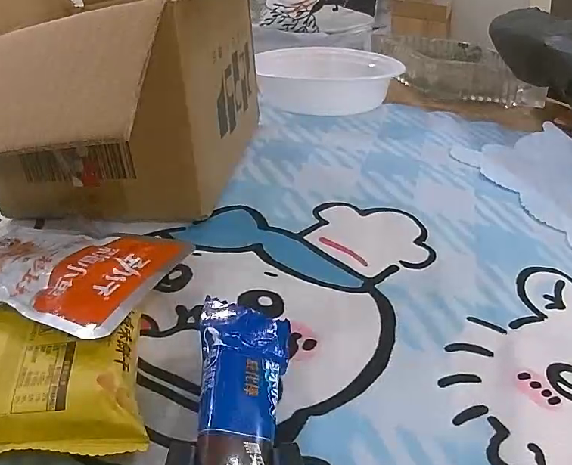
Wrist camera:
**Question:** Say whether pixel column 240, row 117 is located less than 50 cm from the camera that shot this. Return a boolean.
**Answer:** true

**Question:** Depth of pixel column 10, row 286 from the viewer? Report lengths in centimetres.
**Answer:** 15.6 cm or so.

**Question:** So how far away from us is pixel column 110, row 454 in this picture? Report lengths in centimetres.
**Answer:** Looks like 11.2 cm.

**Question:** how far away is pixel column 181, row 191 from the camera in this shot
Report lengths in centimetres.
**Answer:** Approximately 22.3 cm.

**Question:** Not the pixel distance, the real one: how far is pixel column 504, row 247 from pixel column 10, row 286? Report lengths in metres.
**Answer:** 0.224 m or so.

